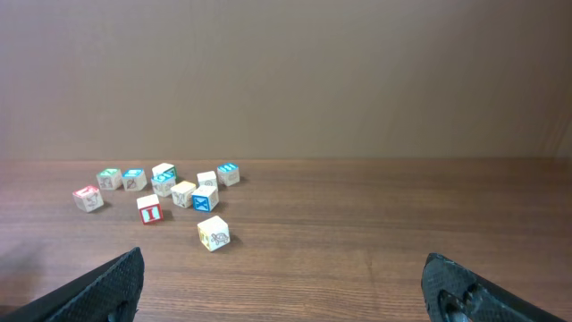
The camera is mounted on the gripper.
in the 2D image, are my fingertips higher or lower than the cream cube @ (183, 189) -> Lower.
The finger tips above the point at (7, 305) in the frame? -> Yes.
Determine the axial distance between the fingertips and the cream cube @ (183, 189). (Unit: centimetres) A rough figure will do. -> Roughly 34 cm.
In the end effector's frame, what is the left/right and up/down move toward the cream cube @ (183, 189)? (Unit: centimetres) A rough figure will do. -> 16 cm left / 17 cm down.
